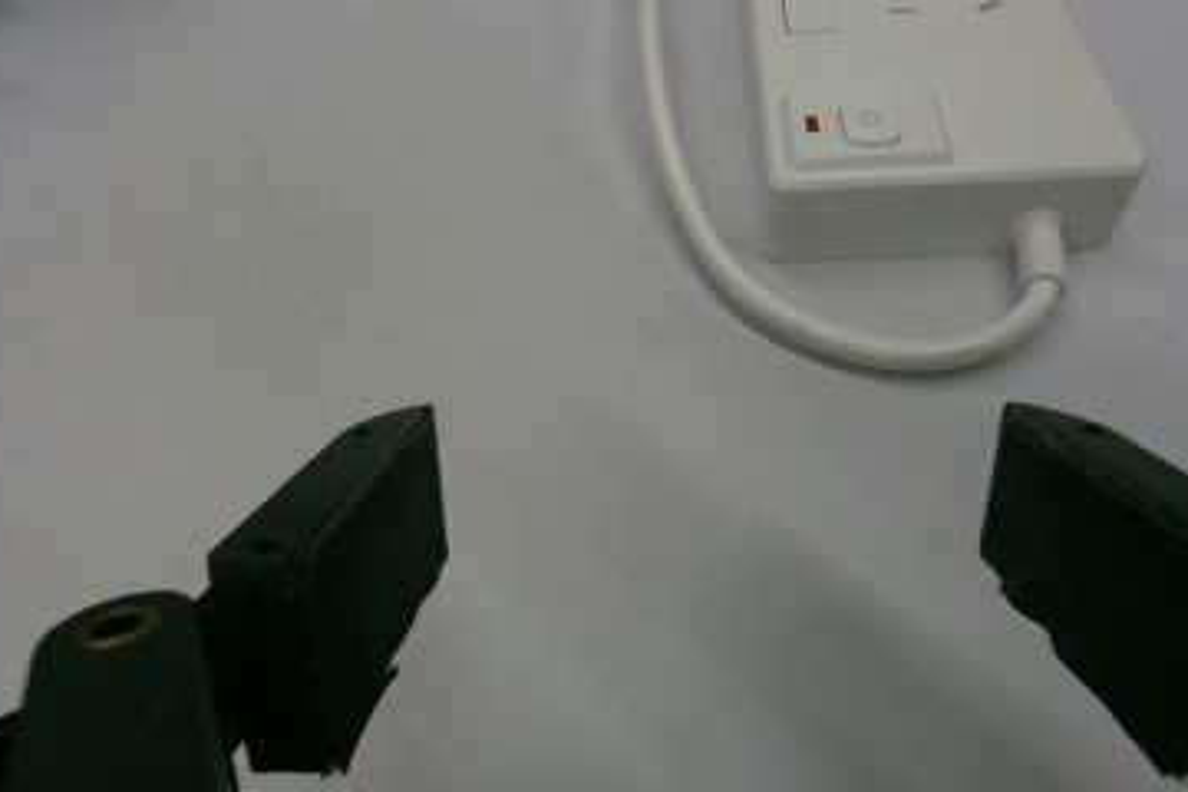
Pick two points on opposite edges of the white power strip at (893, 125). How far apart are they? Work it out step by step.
True size ≈ 8.6 cm
Opposite edges: (765, 130), (1124, 117)
Size in pixels = √((1124 - 765)² + (130 - 117)²) = 359 px
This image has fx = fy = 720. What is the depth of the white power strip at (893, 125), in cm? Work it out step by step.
Depth = focal length · true size / size in pixels = 720 · 8.6 / 359 = 17.2 cm
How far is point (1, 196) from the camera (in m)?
0.233
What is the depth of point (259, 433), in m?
0.172
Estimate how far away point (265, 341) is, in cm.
18.8
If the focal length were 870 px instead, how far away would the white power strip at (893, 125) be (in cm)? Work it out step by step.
Depth = focal length · true size / size in pixels = 870 · 8.6 / 359 = 20.8 cm
